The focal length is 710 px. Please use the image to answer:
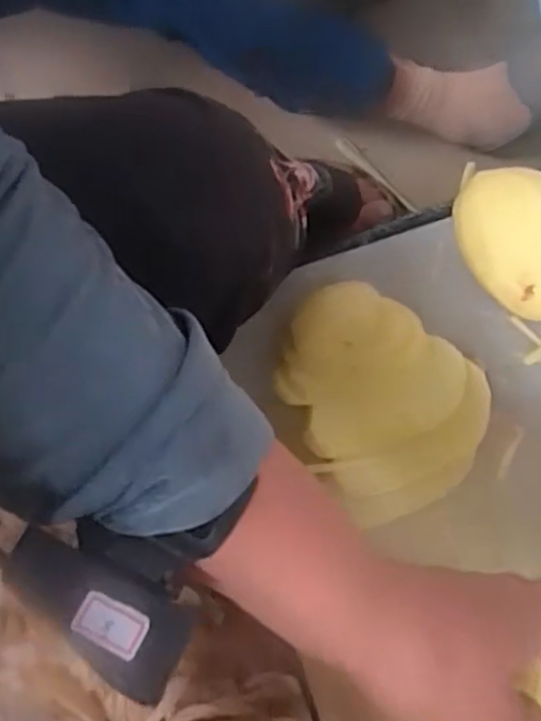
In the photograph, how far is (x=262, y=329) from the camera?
0.466m

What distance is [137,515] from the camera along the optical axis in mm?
256

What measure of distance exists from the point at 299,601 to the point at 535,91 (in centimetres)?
53.2

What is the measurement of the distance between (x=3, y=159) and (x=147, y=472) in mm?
115

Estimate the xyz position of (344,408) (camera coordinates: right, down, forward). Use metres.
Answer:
(0.045, 0.027, 0.437)

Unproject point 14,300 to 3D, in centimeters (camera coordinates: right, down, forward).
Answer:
(-8.4, -2.0, 23.5)

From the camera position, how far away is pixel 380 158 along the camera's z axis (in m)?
0.792

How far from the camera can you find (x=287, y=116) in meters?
0.731

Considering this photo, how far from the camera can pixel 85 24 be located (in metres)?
0.651

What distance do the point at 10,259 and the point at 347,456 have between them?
0.850 ft

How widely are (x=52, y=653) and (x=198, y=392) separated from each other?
49.1 centimetres

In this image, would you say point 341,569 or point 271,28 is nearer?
point 341,569

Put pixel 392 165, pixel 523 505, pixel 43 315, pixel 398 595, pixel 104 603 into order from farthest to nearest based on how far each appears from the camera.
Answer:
pixel 392 165 → pixel 523 505 → pixel 398 595 → pixel 104 603 → pixel 43 315

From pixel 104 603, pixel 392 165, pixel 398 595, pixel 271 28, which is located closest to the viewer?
pixel 104 603

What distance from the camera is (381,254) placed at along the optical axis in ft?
1.561

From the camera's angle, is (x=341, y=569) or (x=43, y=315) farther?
(x=341, y=569)

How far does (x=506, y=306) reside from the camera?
441mm

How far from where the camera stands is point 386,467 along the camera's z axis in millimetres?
436

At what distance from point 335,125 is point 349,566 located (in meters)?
0.569

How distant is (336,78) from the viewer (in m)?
0.702

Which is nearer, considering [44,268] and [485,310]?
[44,268]

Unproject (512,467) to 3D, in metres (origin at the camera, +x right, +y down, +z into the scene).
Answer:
(0.149, 0.063, 0.453)

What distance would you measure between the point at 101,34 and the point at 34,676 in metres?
0.583
